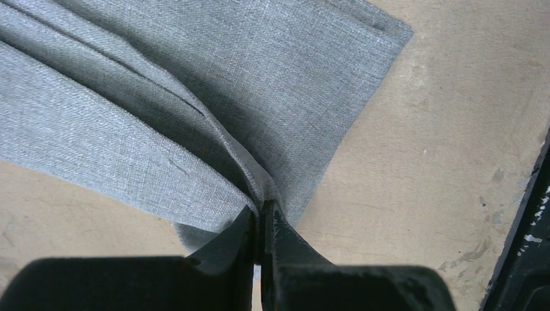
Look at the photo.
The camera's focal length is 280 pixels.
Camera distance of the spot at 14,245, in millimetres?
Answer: 241
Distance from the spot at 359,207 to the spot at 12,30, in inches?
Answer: 8.3
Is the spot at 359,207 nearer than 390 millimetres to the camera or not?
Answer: Yes.
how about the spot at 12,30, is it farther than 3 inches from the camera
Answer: Yes.
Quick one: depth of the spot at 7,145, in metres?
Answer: 0.148
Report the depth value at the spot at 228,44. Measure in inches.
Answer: 5.0
